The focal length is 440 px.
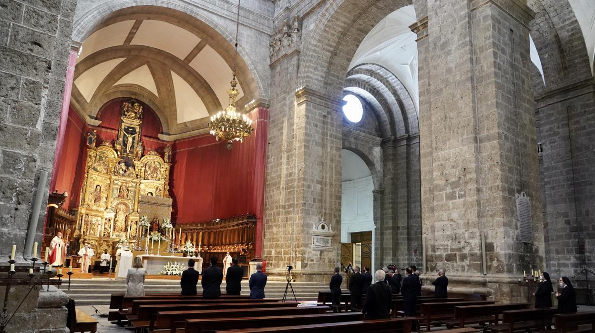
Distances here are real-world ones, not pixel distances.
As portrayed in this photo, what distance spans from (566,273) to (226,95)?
46.3ft

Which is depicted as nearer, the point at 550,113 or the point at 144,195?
the point at 550,113

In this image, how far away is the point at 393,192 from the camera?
70.3 feet

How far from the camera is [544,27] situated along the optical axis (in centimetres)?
1338

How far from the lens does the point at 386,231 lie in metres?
21.1

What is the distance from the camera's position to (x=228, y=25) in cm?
1670

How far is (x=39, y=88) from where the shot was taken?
3836 millimetres

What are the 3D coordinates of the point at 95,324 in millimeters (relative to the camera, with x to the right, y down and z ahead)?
(-2088, 1630, 4504)

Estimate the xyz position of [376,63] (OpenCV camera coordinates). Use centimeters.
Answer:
(383, -495, 2100)

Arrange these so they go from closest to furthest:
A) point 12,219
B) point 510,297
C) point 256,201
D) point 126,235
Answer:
point 12,219 → point 510,297 → point 256,201 → point 126,235

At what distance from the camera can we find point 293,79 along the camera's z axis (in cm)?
1598

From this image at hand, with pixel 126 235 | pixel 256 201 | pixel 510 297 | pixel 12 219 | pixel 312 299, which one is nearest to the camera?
pixel 12 219

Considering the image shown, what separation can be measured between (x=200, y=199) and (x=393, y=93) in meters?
10.9

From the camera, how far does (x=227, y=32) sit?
54.5ft

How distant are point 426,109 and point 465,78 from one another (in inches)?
49.6

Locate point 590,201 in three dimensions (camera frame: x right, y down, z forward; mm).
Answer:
(8400, 991, 12484)

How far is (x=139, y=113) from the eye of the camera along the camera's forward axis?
21625mm

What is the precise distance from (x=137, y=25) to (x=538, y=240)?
15550mm

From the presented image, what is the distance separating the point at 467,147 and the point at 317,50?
7.96 m

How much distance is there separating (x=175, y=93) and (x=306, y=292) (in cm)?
1278

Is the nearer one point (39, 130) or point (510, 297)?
point (39, 130)

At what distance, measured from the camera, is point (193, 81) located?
2028cm

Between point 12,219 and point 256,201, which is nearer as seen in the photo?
point 12,219
